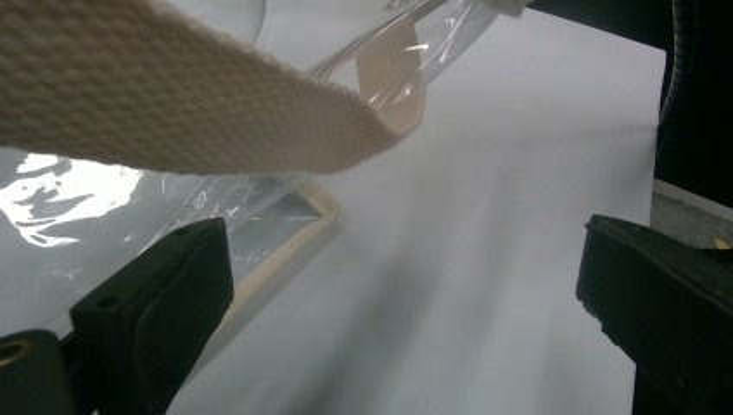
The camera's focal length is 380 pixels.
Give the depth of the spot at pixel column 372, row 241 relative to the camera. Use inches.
7.3 inches
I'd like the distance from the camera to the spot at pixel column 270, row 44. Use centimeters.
31.9 centimeters
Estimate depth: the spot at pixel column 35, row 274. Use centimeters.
14.6 centimeters
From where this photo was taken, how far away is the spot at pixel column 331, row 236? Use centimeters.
18.4 centimeters
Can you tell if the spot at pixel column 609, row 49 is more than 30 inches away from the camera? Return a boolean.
false
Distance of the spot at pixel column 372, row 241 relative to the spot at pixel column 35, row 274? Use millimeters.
139 millimeters
